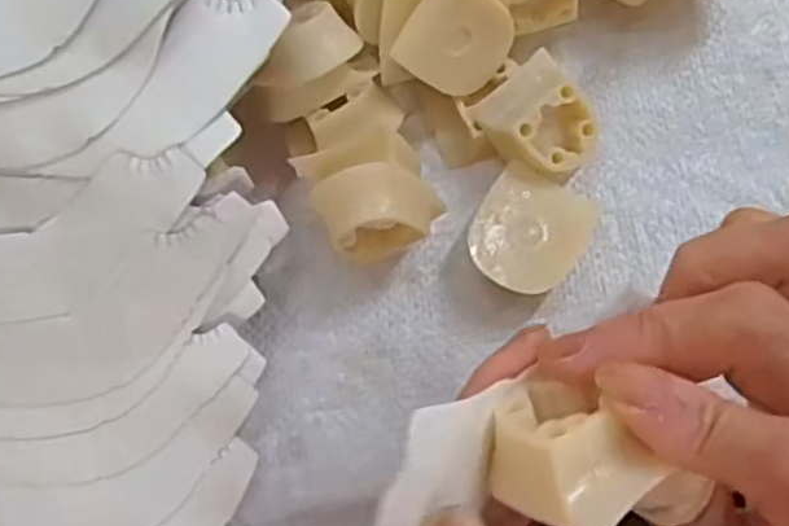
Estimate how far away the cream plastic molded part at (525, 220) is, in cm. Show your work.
Endpoints: (565, 184), (507, 290)
True size ≈ 4.5 cm
Size in the image = √((565 - 507)² + (290 - 184)²) = 121 px
Focal length ≈ 790 px
Distance = focal length · true size / size in the image = 790 · 4.5 / 121 = 29.4 cm
